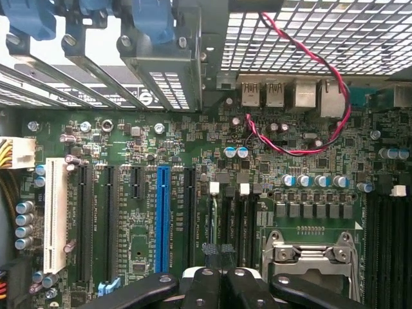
The z-distance from the camera to point (380, 117) is 20 cm.
Seen from the camera, the green board at (257, 148) lies at a depth of 20 cm.
From the lens, point (81, 297) is about 20 cm away.
Comparing point (285, 279) with point (80, 210), the nearer to the camera is point (285, 279).
